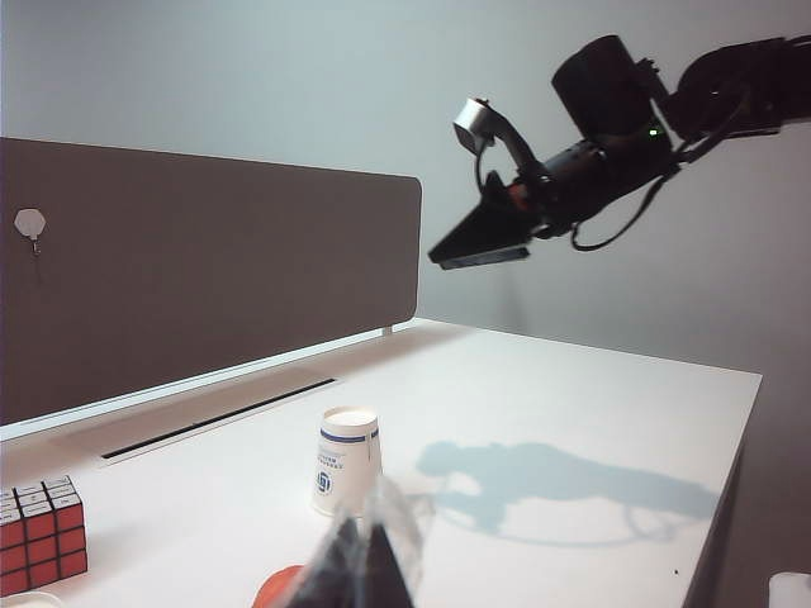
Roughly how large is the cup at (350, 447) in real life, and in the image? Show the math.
Real size: about 9.4 cm
Endpoints: (344, 510), (354, 408)
Size in the image = sqrt((354 - 344)^2 + (510 - 408)^2) = 102 px
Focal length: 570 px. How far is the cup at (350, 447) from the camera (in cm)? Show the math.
Depth = focal length * real size / size in the image = 570 * 9.4 / 102 = 52.5 cm
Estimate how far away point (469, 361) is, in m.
1.07
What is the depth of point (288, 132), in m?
1.80
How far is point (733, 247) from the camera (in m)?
1.21
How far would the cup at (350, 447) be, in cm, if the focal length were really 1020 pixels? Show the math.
Depth = focal length * real size / size in the image = 1020 * 9.4 / 102 = 94.0 cm
